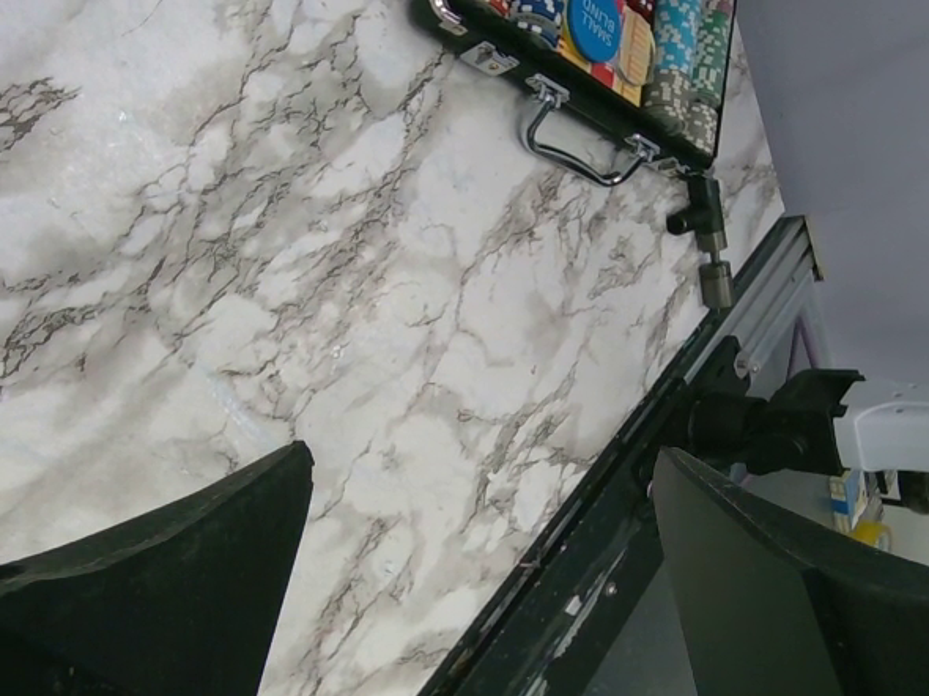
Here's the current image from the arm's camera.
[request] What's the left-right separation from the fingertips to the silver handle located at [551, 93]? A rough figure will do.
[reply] Around 3 cm right.
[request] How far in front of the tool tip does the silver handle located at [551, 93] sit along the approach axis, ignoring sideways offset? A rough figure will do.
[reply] 32 cm forward.
